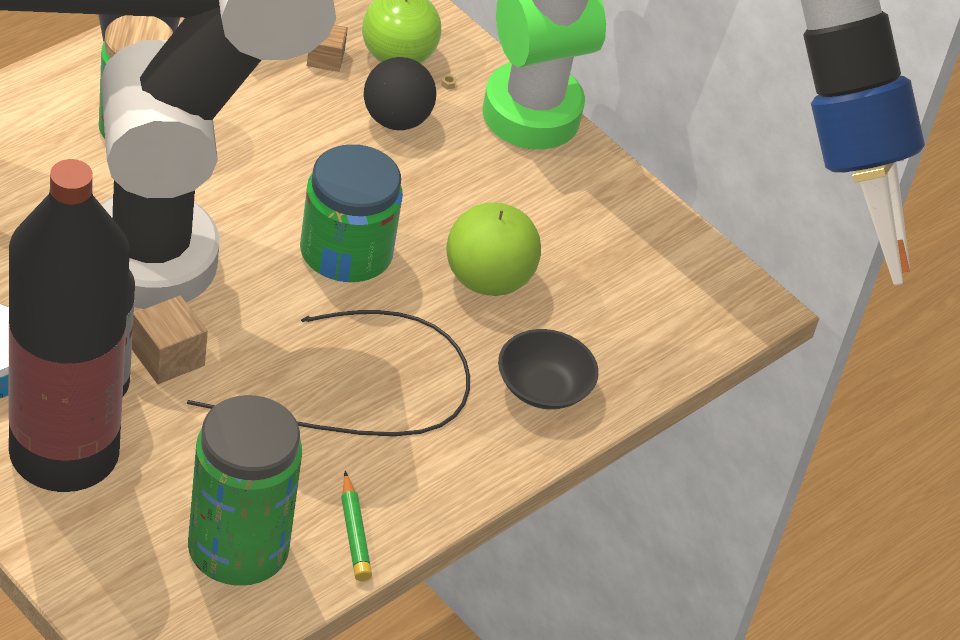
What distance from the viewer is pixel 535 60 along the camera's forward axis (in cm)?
227.6

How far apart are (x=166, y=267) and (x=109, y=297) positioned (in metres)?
0.277

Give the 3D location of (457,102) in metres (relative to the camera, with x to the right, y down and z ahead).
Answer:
(-0.021, -0.203, 2.384)

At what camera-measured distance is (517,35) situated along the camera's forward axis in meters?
2.275

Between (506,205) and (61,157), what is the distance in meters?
0.402

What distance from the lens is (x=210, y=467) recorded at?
6.199 feet

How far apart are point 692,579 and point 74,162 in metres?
1.054

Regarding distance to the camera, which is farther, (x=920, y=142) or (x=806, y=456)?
(x=806, y=456)

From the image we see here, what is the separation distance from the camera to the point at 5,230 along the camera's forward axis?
7.208 ft

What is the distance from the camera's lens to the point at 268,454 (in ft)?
6.178

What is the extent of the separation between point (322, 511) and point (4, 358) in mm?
285

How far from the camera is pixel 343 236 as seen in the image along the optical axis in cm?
216.2

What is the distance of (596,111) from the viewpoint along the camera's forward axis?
244.2 cm

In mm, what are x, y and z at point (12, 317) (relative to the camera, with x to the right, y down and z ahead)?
(-349, -2, 1901)

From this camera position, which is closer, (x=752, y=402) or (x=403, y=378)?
(x=403, y=378)

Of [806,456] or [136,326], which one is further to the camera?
[806,456]

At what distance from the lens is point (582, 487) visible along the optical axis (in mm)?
2750
